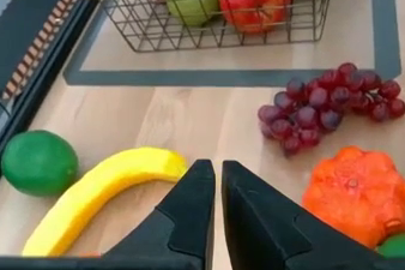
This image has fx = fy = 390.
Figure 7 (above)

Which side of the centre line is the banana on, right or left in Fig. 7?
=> Left.
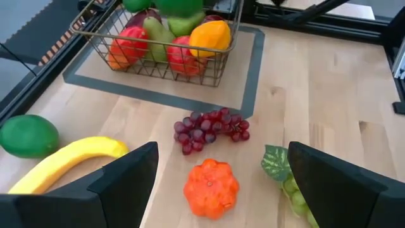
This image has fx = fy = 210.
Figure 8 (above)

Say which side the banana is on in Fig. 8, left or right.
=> Left.
